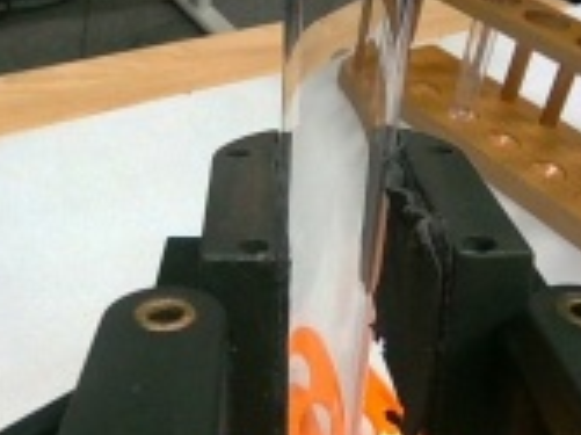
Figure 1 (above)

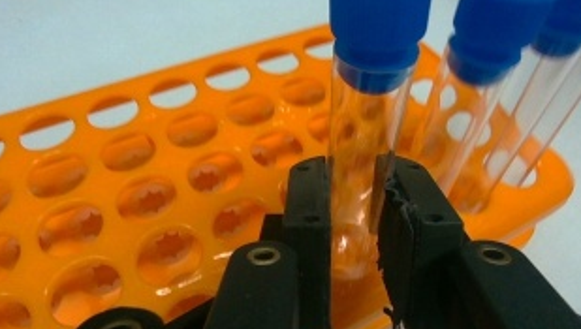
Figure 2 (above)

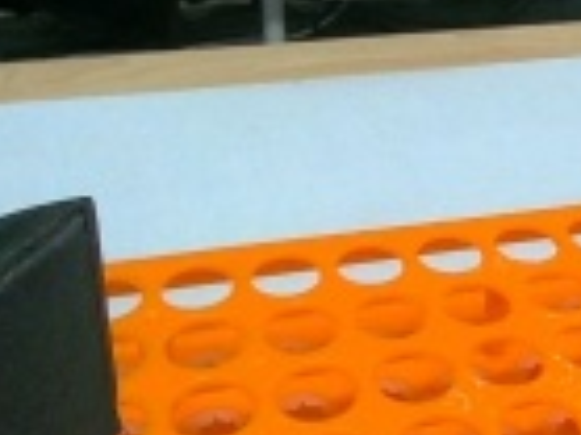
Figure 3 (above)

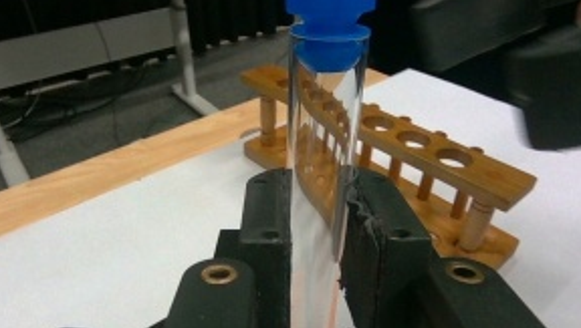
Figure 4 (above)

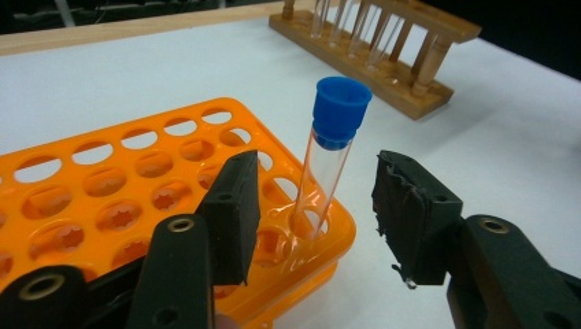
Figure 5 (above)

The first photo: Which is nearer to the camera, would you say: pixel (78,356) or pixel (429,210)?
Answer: pixel (429,210)
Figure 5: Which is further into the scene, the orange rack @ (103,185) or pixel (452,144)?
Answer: pixel (452,144)
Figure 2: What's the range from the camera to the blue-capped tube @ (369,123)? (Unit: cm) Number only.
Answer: 6.6
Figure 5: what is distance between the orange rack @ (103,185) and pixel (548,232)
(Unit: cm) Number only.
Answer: 28.6
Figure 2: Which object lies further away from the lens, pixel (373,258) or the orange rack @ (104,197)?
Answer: orange rack @ (104,197)
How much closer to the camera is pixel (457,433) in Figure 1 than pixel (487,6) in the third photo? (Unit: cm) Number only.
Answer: 217.1
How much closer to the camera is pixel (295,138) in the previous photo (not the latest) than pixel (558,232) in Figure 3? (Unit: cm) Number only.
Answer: 17.9
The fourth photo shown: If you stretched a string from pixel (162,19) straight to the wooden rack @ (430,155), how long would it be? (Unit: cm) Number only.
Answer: 165.6
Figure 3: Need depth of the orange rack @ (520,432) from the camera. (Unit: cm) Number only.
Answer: 19.5
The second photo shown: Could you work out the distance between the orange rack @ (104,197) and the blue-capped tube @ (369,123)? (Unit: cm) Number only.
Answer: 9.7
